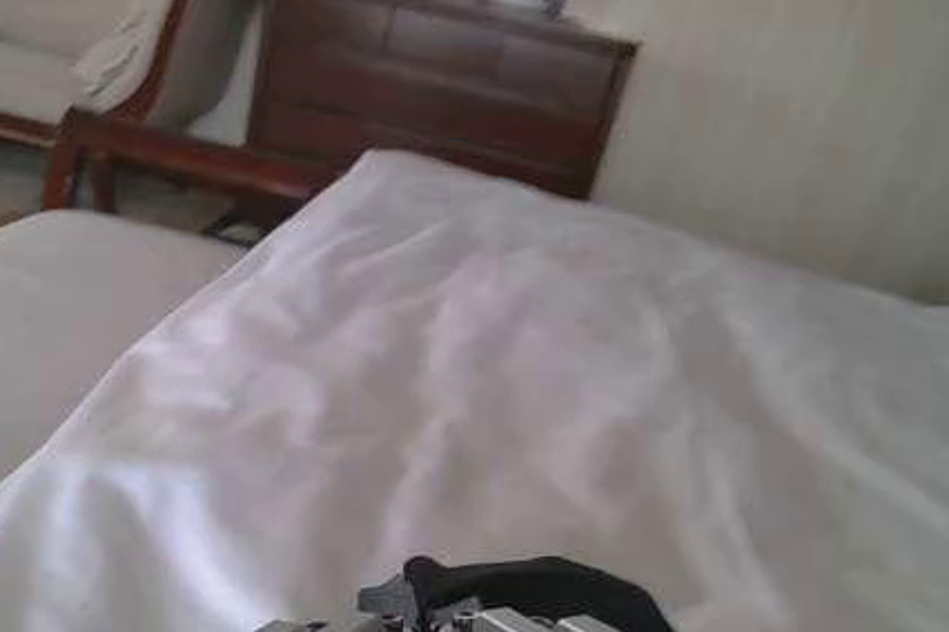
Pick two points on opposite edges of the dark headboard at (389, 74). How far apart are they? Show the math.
Physical span ≈ 110.5 cm
Endpoints: (261, 57), (619, 106)
Span in the image = √((619 − 261)² + (106 − 57)²) = 361 px
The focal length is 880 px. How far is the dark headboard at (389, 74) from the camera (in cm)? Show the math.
Depth = focal length × physical span / span in the image = 880 × 110.5 / 361 = 269.4 cm
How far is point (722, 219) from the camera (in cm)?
314.4
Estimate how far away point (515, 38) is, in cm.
260.7
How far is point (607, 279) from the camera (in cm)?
95.2
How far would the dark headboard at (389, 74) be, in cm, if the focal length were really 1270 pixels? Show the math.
Depth = focal length × physical span / span in the image = 1270 × 110.5 / 361 = 388.7 cm
